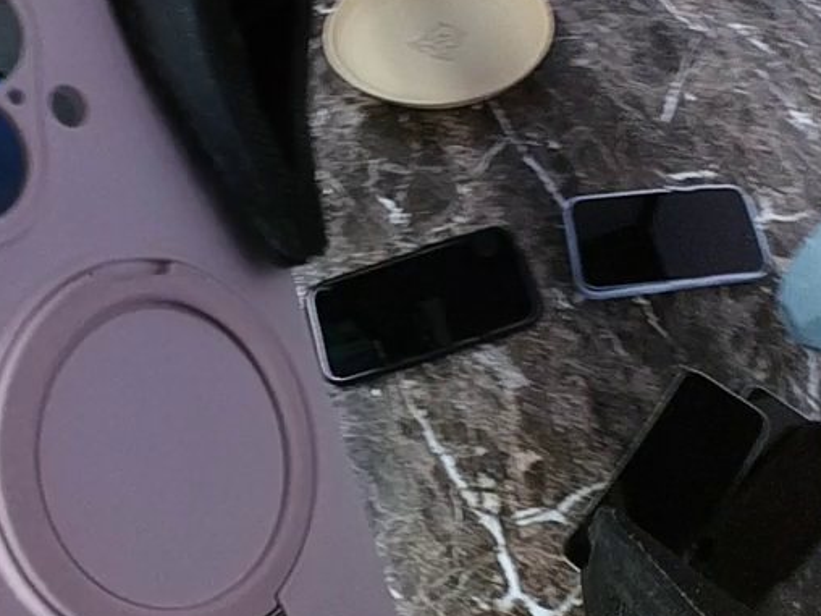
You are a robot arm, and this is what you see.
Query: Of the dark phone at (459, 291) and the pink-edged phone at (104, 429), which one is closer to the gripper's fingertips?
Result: pink-edged phone
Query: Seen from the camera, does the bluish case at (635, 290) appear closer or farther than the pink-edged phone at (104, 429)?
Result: farther
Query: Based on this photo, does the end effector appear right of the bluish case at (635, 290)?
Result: no
